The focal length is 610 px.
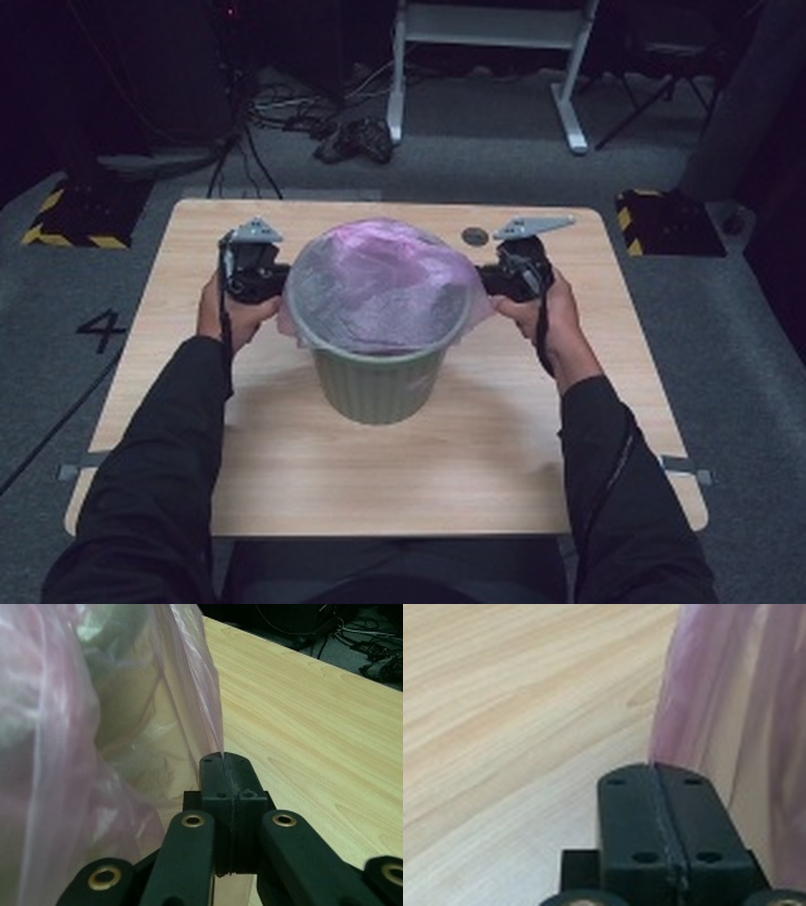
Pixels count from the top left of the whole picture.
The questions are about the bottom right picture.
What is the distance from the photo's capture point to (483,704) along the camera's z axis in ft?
0.967

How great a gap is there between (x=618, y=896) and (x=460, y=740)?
205 mm

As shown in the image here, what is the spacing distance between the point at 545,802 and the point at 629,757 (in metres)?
0.048

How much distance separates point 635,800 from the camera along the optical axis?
0.350ft

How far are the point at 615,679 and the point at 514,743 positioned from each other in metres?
0.072

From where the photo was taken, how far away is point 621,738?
0.954ft

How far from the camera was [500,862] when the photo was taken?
0.234m

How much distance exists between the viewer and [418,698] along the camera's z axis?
292 millimetres

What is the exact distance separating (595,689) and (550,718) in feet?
0.105

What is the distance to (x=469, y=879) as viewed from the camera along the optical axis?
227 millimetres

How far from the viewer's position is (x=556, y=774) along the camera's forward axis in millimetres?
270

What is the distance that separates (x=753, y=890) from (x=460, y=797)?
18.9 cm

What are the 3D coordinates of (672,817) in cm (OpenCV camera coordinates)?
(1.1, 1.0, 9.8)

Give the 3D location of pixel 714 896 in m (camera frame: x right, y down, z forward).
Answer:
(0.015, 0.019, 0.083)

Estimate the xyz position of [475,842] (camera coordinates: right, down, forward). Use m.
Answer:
(-0.051, 0.035, 0.239)

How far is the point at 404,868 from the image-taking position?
0.227 metres

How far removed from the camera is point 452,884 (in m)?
0.225
